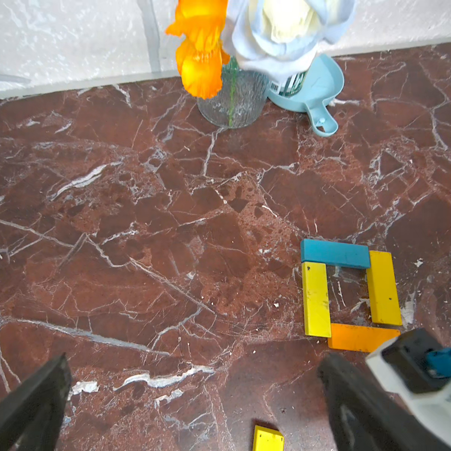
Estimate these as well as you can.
Q1. how far to the blue block near <338, 254> from the fingertips
A1. 12.9 inches

Q2. how far to the yellow side block near <268, 437> from the fingertips
A2. 10.6 inches

